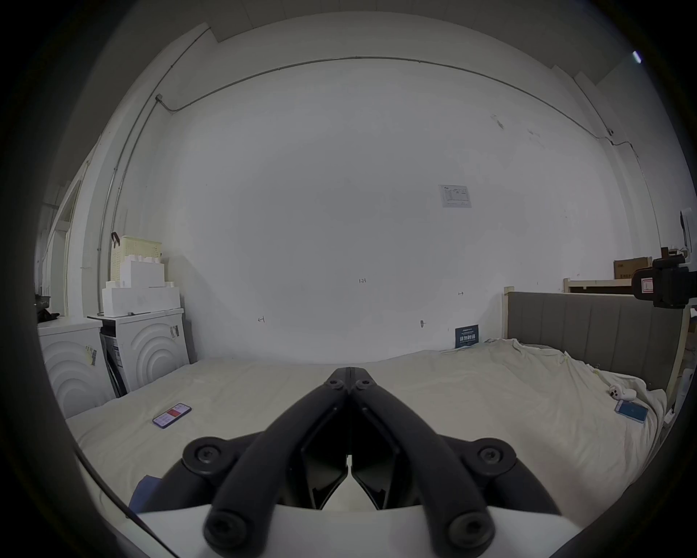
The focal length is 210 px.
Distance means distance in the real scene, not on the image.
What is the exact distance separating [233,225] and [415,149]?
4.438ft

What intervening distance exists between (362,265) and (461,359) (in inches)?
30.03

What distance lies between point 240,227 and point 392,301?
3.543 ft

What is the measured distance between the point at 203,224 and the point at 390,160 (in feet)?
4.58

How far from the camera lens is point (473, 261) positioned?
46.17 inches

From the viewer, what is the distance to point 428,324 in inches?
46.09

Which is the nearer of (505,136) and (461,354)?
(461,354)

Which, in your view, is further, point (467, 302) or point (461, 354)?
point (467, 302)

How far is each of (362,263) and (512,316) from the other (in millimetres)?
1002

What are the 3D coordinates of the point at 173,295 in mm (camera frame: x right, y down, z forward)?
(-1222, 108, 1091)

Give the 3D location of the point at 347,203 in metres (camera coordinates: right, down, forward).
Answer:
(-0.008, -0.461, 1.202)

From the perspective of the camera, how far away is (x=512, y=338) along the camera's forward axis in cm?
97.1

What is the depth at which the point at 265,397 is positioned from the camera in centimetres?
69.4

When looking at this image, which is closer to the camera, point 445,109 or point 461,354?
point 461,354

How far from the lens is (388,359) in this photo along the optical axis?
1.12 meters

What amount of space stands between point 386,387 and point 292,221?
104.8cm

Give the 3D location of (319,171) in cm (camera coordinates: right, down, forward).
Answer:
(-19.2, -70.1, 121.1)

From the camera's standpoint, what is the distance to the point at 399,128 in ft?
3.95

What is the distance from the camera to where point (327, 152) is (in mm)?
1213

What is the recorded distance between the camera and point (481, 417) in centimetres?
44.5

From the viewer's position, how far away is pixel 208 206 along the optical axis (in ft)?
4.05
